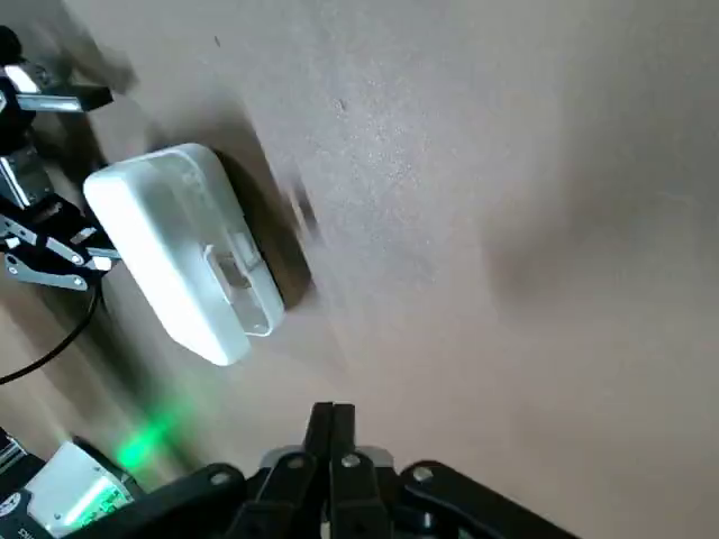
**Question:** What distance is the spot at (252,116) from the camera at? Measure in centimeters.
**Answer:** The depth is 19.1 cm.

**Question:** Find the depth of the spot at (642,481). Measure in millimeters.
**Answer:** About 199 mm.

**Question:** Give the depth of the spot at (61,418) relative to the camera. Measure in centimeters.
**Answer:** Looks like 72.4 cm.

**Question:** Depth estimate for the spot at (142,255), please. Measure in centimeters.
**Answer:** It's roughly 21.2 cm from the lens.

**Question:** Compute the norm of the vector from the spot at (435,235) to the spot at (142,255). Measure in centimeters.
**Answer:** It's about 14.1 cm.

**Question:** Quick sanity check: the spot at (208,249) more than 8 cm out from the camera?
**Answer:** Yes

